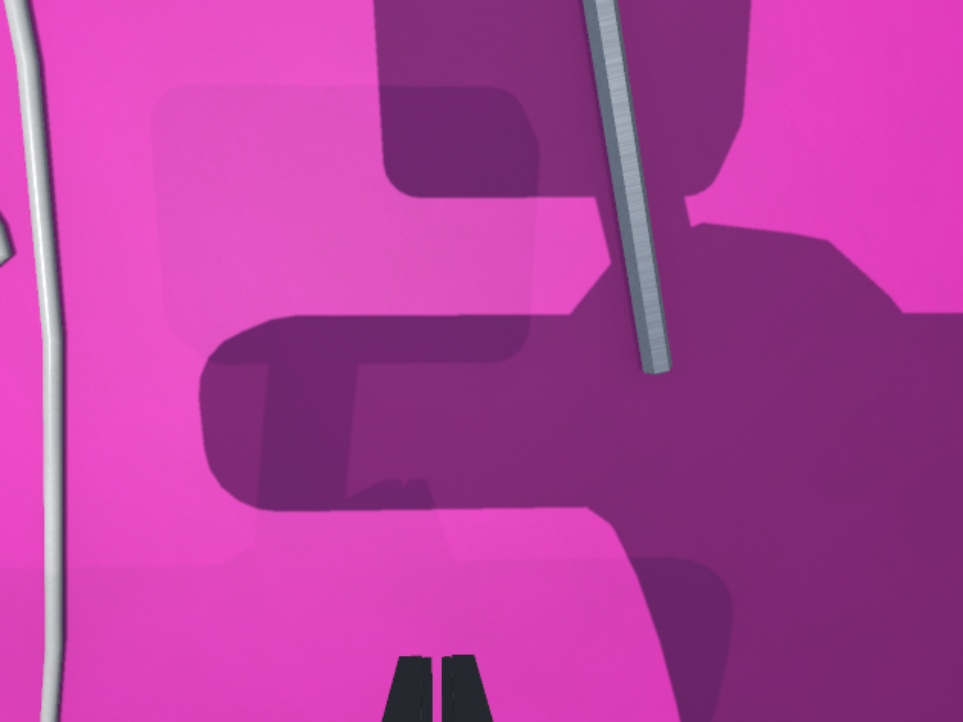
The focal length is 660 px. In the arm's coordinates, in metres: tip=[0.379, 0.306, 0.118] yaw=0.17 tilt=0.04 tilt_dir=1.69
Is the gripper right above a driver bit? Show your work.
Driver bit: at (629, 181)
Where the gripper would land: (434, 470)
Gap right in the picture ≈ 0.036 m
Gap up in the picture ≈ 0.059 m
Picture right, in the arm's axes = (cos(yaw), sin(yaw)) = (cos(0.17), sin(0.17)) = (0.986, 0.169)
Picture up, in the arm's axes = (-sin(yaw), cos(yaw)) = (-0.169, 0.986)
Move = gap right × picture right + gap up × picture up = 0.036 × (0.986, 0.169) + 0.059 × (-0.169, 0.986) = (0.026, 0.064) m
Target = tip + move = (0.379, 0.306) + (0.026, 0.064) = (0.405, 0.370) m
Length of the move = √(0.026² + 0.064²) = 0.069 m
Lined up (within 0.02 m)? 0.069 ≥ 0.02, so no
